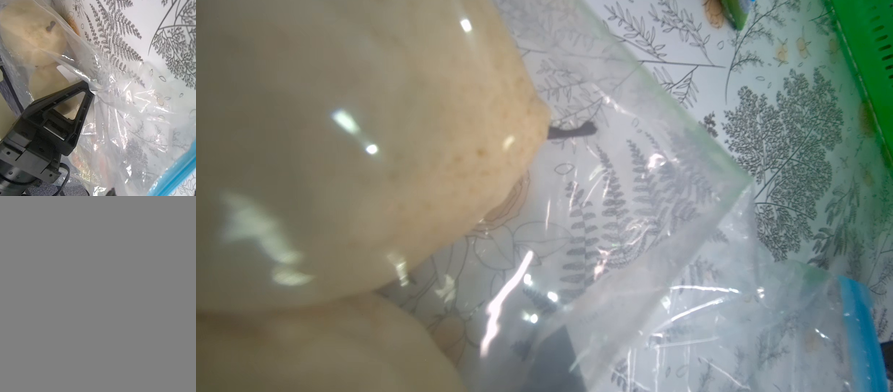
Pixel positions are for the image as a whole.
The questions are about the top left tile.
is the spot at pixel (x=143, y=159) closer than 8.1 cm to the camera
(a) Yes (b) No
(b) No
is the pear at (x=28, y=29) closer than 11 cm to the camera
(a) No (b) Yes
(a) No
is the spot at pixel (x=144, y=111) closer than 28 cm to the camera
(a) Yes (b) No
(a) Yes
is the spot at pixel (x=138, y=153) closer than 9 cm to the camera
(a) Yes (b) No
(b) No
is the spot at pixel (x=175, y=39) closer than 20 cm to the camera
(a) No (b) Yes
(b) Yes
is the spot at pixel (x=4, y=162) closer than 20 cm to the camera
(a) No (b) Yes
(a) No
